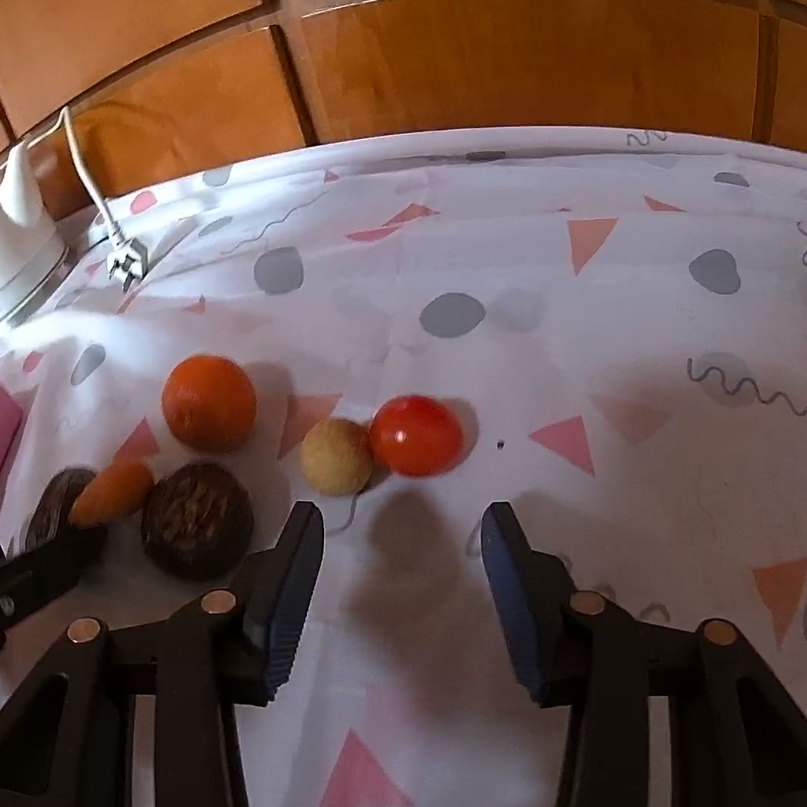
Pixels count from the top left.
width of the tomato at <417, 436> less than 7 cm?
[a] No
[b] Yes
[b]

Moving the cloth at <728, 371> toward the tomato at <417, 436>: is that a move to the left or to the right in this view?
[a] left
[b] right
[a]

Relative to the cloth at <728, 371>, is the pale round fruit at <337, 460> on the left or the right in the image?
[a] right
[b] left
[b]

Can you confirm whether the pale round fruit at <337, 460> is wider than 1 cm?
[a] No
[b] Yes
[b]

